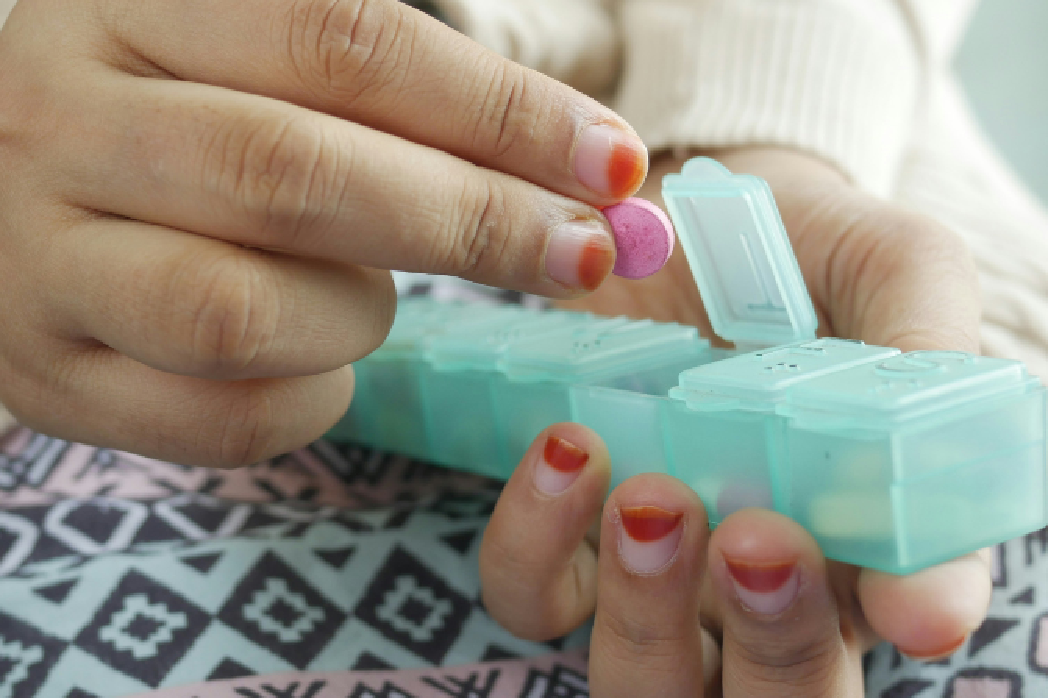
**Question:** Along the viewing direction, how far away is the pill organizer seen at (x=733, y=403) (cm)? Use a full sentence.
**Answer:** The pill organizer seen at (x=733, y=403) has a depth from the camera of 14.0 cm.

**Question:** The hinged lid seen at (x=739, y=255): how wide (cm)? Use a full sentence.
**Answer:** Edge to edge, the hinged lid seen at (x=739, y=255) spans 1.6 cm.

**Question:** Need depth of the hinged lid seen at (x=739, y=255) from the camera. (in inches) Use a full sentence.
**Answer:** In this image, the depth of the hinged lid seen at (x=739, y=255) is roughly 6.7 in.

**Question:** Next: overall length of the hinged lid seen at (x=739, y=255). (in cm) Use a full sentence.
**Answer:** Taking its longest dimension, the hinged lid seen at (x=739, y=255) measures about 3.2 cm.

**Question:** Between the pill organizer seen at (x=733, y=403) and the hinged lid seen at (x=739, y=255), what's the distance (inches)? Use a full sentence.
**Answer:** The real-world distance between the pill organizer seen at (x=733, y=403) and the hinged lid seen at (x=739, y=255) is approximately 1.5 in.

